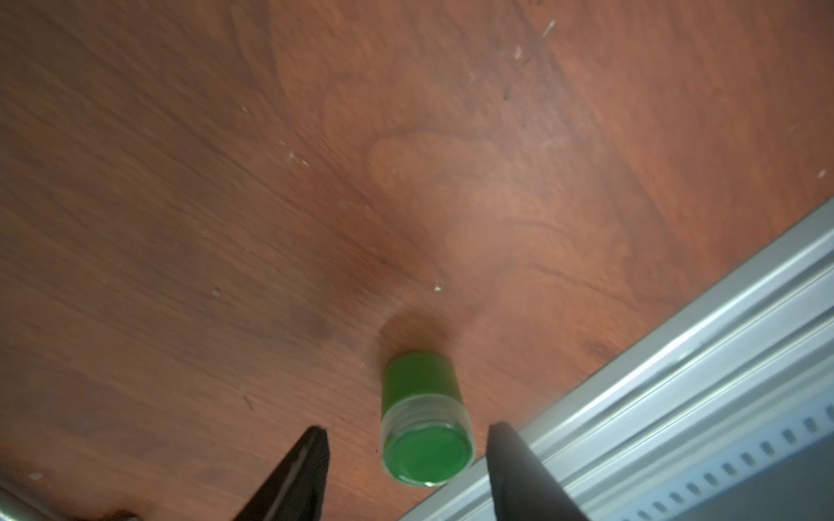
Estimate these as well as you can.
<question>the aluminium rail @ column 677, row 360 less than 10 inches from the end effector fingertips</question>
<answer>yep</answer>
<question>Where along the depth axis is the green paint can @ column 424, row 420, counting from the camera? [inches] No need to be exact. Digits only.</question>
<answer>4</answer>
